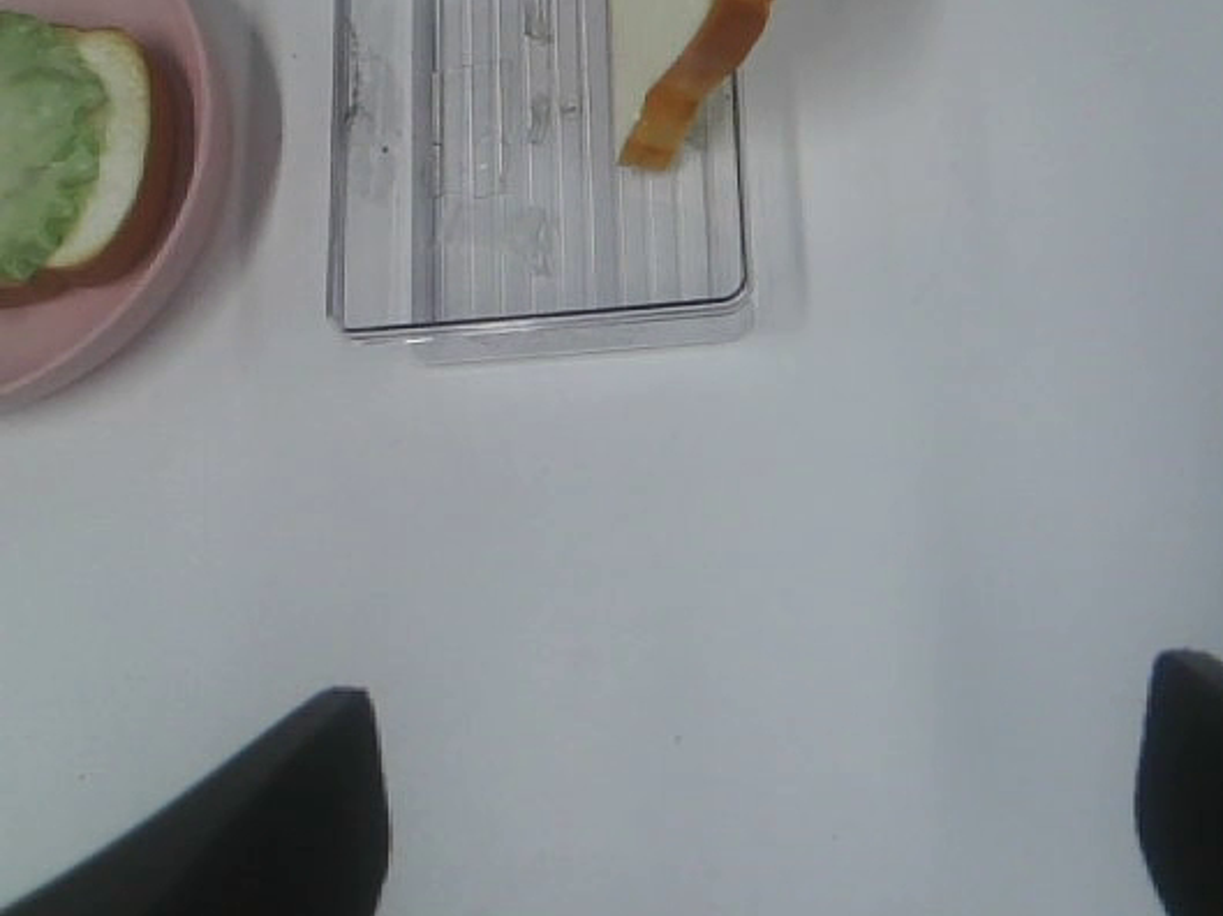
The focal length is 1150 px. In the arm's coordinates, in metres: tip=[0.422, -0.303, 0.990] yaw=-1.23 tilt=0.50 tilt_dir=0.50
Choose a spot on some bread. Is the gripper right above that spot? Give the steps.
Bread: pixel (109, 227)
Going straight down, the gripper lands at: (787, 652)
Error right in the image ~ -0.234 m
Error up in the image ~ 0.143 m
Image right, in the arm's axes = (cos(yaw), sin(yaw)) = (cos(-1.23), sin(-1.23)) = (0.334, -0.942)
Image up, in the arm's axes = (-sin(yaw), cos(yaw)) = (0.942, 0.334)
Move = error right * image right + error up * image up = -0.234 * (0.334, -0.942) + 0.143 * (0.942, 0.334) = (0.057, 0.268) m
Goal = tip + move = (0.422, -0.303) + (0.057, 0.268) = (0.479, -0.035) m
Length of the move = sqrt(0.057**2 + 0.268**2) = 0.274 m
Lined up (within 0.02 m)? 0.274 >= 0.02, so no
